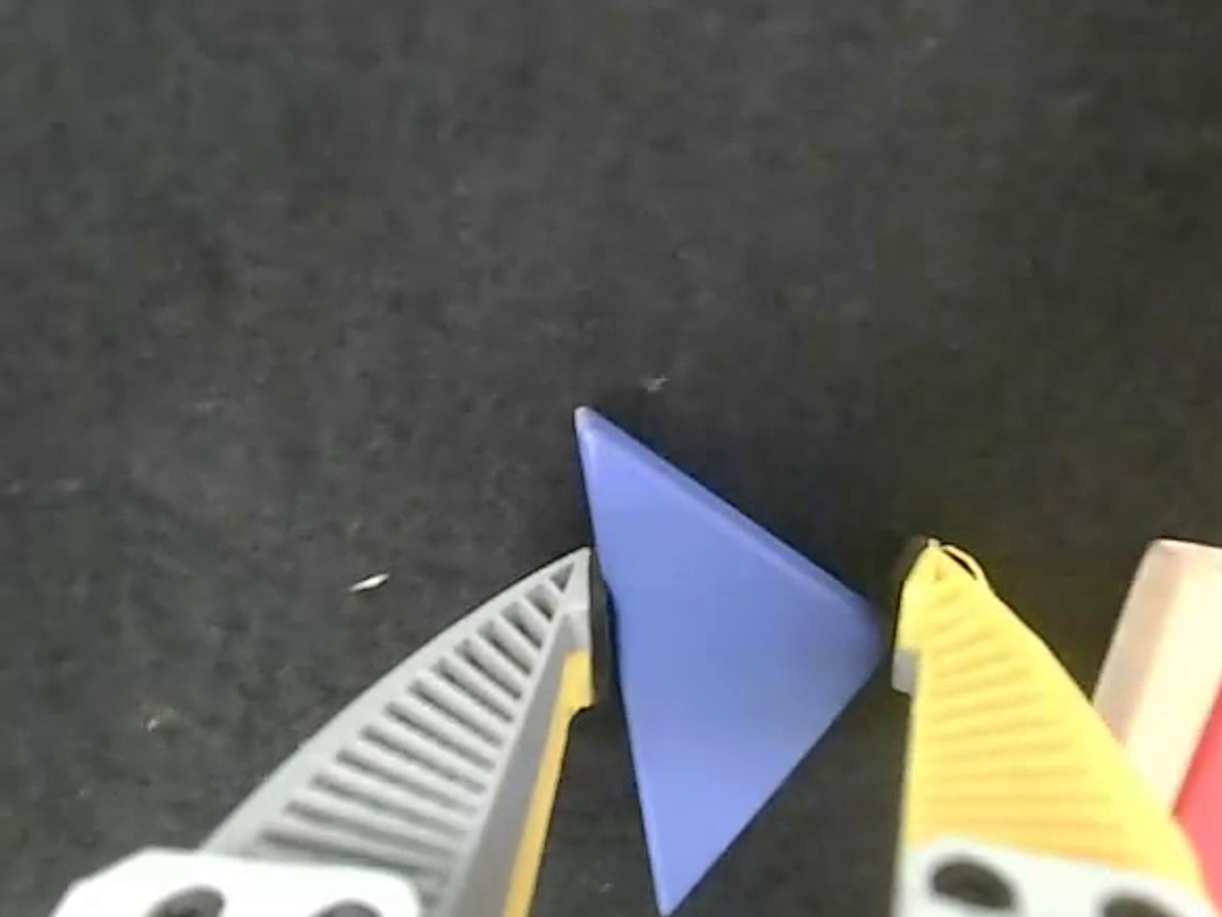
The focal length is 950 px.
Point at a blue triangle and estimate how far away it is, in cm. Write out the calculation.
Pixel: (745, 646)
Opposite edges: (620, 662), (875, 618)
Size in the image = sqrt((875 - 620)**2 + (662 - 618)**2) = 259 px
True size ~ 3.0 cm
Depth = focal length * true size / size in the image = 950 * 3.0 / 259 = 11.0 cm
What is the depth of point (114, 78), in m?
0.100
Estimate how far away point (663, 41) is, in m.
0.101
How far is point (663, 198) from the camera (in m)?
0.105
